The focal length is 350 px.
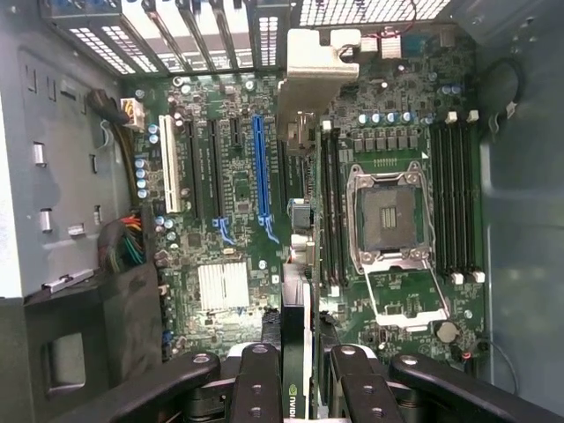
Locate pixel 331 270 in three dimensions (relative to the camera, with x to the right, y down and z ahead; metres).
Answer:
(0.047, 0.052, 0.324)

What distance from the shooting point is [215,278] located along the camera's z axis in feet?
1.050

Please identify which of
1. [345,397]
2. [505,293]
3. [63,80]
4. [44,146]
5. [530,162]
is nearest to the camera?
[345,397]

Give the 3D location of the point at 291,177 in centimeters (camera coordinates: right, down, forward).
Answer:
(0.9, -3.5, 32.1)

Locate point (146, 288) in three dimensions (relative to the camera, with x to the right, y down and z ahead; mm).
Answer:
(-107, 58, 275)

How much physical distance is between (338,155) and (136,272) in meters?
0.199

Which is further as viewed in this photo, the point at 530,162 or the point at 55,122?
the point at 530,162

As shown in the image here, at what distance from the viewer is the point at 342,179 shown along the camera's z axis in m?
0.323

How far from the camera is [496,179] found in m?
0.311

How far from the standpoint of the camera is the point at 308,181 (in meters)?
0.317

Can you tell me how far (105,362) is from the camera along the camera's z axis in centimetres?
20.9

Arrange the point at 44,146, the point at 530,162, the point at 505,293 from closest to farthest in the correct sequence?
the point at 44,146
the point at 530,162
the point at 505,293

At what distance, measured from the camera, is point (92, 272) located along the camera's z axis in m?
0.241

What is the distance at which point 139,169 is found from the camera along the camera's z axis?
313 millimetres

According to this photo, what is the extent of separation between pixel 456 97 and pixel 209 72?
0.231 metres

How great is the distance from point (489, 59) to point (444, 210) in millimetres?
137

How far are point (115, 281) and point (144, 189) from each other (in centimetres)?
10.9

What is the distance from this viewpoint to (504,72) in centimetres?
28.3

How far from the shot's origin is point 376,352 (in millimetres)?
331

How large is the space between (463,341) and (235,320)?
0.727 feet

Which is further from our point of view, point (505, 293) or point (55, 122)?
point (505, 293)

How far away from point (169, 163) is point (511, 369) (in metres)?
0.353

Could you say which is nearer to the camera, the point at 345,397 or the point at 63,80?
the point at 345,397
